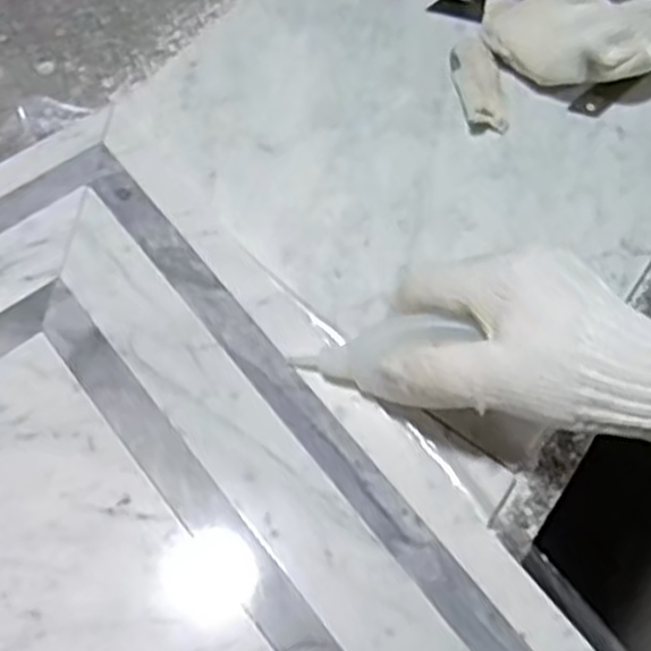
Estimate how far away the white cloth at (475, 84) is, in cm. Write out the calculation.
Edges: (468, 36), (501, 133)
Actual size ≈ 6.3 cm
Size in the image = √((501 − 468)² + (133 − 36)²) = 102 px
Focal length ≈ 870 px
Depth = focal length × actual size / size in the image = 870 × 6.3 / 102 = 53.7 cm
